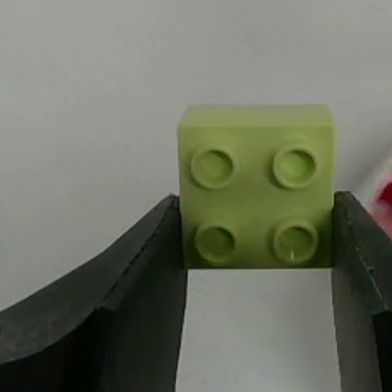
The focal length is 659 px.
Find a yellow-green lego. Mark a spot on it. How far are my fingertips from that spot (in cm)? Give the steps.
Where the fingertips would meet: pixel (261, 209), depth ≈ 14.9 cm
Yellow-green lego: pixel (256, 185), depth ≈ 13.1 cm
Forward = object depth − fingertip depth = 13.1 − 14.9 = -1.8 cm
Right of the fingertips ≈ 0.0 cm
Down from the fingertips ≈ -0.7 cm
Total distance = √(forward² + right² + down²) = √((-1.8)² + 0.0² + (-0.7)²) = 1.9 cm
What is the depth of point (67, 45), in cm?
32.6
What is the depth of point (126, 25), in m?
0.328
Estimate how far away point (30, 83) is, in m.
0.323
